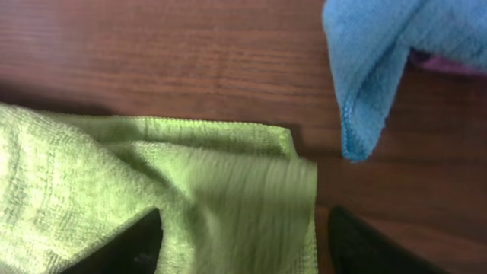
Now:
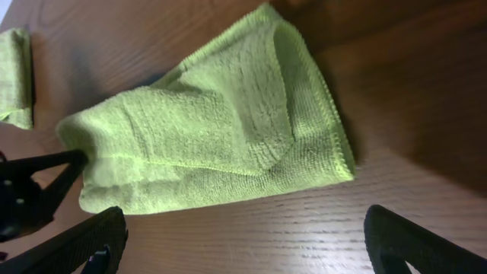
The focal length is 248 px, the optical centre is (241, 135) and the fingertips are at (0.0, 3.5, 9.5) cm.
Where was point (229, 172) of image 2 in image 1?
out of view
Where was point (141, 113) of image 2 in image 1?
[47, 158]
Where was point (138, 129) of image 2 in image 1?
[25, 177]
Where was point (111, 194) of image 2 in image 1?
out of view
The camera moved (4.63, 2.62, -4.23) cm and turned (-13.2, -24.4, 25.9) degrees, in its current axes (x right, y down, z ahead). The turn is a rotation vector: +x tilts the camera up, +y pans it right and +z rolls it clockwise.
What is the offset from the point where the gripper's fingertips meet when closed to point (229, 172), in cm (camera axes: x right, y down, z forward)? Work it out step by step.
Match in image 1: out of view, so can't triangulate
Estimated depth ≈ 16.4 cm
Right of the camera = (x − centre x) × depth ÷ focal length = (229 − 241) × 16.4 ÷ 248 = -0.8 cm
Down from the camera = (y − centre y) × depth ÷ focal length = (172 − 135) × 16.4 ÷ 248 = 2.4 cm
From the fingertips = (right, down, depth) − fingertips = (-0.8, 2.4, 16.4) − (0.0, 3.5, 9.5) = (-0.8, -1.1, 6.9) cm
Between the fingers? no
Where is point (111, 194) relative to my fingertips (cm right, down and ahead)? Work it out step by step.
Match in image 1: out of view, so can't triangulate
Estimated depth ≈ 25.4 cm
Right of the camera = (x − centre x) × depth ÷ focal length = (111 − 241) × 25.4 ÷ 248 = -13.3 cm
Down from the camera = (y − centre y) × depth ÷ focal length = (194 − 135) × 25.4 ÷ 248 = 6.0 cm
From the fingertips = (right, down, depth) − fingertips = (-13.3, 6.0, 25.4) − (0.0, 3.5, 9.5) = (-13.3, 2.5, 15.9) cm
Between the fingers? no
